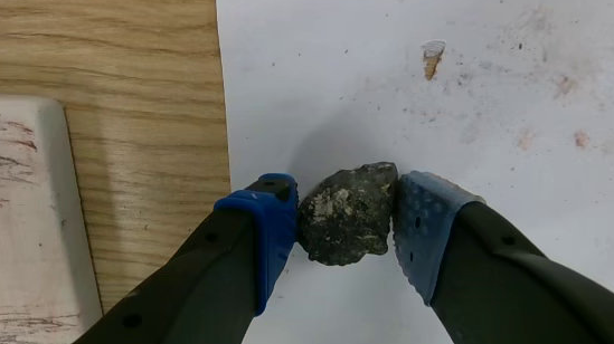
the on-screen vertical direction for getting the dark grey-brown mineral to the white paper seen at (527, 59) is up
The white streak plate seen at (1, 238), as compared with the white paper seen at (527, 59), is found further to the left in the image.
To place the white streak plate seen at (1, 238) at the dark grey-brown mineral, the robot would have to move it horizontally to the right in the image.
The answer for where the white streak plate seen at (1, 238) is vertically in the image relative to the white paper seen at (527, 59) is down.
